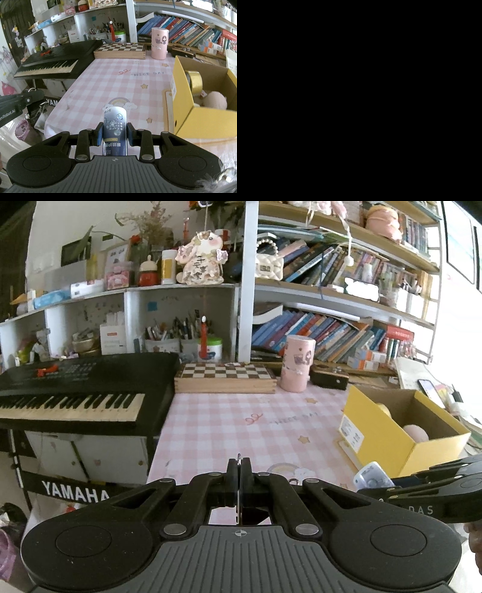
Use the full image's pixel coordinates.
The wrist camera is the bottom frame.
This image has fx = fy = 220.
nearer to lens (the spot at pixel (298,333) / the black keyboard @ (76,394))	The black keyboard @ (76,394)
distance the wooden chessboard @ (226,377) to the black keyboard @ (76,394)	0.453 meters
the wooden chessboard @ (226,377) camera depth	0.616 meters
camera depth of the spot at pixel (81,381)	0.562 meters
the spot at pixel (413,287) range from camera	0.670 meters
